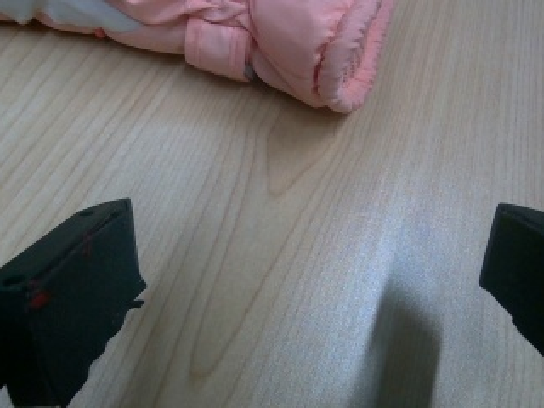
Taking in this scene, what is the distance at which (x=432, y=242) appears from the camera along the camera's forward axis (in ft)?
0.386

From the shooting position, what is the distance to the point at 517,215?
7.9 cm

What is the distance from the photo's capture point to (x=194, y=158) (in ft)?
0.403

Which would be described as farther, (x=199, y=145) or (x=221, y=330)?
(x=199, y=145)

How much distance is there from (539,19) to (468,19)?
3.9 centimetres

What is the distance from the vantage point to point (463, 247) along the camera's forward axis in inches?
4.65

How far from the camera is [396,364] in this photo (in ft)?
0.326

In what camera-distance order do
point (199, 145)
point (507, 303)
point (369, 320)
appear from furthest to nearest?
point (199, 145) → point (369, 320) → point (507, 303)

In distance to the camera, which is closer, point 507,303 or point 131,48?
point 507,303

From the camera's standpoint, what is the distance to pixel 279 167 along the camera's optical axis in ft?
0.408

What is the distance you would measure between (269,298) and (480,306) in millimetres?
63

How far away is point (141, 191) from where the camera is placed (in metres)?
0.115

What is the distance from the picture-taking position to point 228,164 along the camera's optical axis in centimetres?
12.3

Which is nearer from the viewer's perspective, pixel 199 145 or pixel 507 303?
pixel 507 303

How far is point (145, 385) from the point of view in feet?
0.299

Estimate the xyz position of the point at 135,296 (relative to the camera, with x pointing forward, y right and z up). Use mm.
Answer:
(90, -33, -23)

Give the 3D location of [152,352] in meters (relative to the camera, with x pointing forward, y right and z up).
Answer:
(0.095, -0.031, -0.038)

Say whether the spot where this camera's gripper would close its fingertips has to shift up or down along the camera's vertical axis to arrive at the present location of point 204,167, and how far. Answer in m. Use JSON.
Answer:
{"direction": "up", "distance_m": 0.019}

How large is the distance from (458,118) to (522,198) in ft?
0.125

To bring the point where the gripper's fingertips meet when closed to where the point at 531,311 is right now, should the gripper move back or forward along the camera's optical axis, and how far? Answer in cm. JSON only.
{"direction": "back", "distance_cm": 3.7}

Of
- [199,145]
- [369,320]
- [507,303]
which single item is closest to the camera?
[507,303]

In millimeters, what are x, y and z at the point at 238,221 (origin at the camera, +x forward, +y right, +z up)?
(114, -10, -5)

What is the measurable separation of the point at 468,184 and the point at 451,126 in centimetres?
2.6

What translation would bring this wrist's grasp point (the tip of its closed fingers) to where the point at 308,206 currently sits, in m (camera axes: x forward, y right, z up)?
(0.006, 0.001, 0.006)

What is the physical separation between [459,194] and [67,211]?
12.8 cm

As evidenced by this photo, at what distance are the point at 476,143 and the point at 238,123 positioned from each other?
90mm

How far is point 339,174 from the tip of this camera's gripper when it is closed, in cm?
2.4
